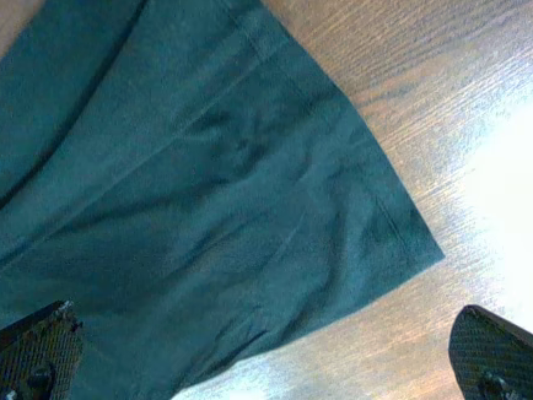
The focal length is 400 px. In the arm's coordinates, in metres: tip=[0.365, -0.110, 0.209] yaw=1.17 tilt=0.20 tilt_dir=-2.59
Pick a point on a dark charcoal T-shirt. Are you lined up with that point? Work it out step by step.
Dark charcoal T-shirt: pixel (155, 183)
Going straight down, the gripper lands at: (315, 137)
Offset right in the image ≈ -0.131 m
Offset up in the image ≈ -0.045 m
Image right, in the arm's axes = (cos(yaw), sin(yaw)) = (cos(1.17), sin(1.17)) = (0.390, 0.921)
Image up, in the arm's axes = (-sin(yaw), cos(yaw)) = (-0.921, 0.390)
Move = offset right · image right + offset up · image up = -0.131 · (0.390, 0.921) + (-0.045) · (-0.921, 0.390) = (-0.010, -0.138) m
New position = tip + move = (0.365, -0.110) + (-0.010, -0.138) = (0.355, -0.248) m
Distance to move = √((-0.010)² + (-0.138)²) = 0.138 m
Lined up (within 0.02 m)? 0.138 ≥ 0.02, so no
